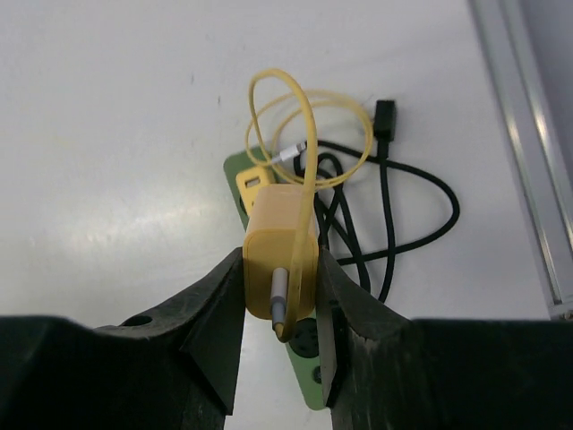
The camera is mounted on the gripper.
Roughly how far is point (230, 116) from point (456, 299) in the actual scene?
291 mm

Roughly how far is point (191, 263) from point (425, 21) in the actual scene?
342 mm

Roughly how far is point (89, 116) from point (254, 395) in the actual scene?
379 mm

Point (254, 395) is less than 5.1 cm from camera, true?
no

